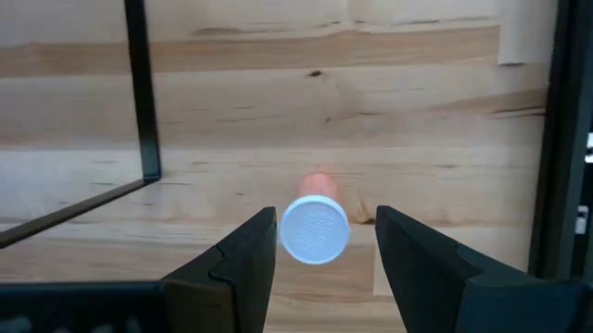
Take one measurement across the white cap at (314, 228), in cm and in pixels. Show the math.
Physical size ≈ 2.6 cm
Opposite edges: (314, 195), (314, 264)
Size in the image = 264 - 195 = 69 px
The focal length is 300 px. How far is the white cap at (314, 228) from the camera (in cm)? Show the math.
Distance = focal length · physical size / size in the image = 300 · 2.6 / 69 = 11.3 cm
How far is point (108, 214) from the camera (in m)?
0.189
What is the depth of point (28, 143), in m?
0.184
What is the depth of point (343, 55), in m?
0.164
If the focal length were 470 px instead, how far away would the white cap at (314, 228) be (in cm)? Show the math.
Distance = focal length · physical size / size in the image = 470 · 2.6 / 69 = 17.7 cm
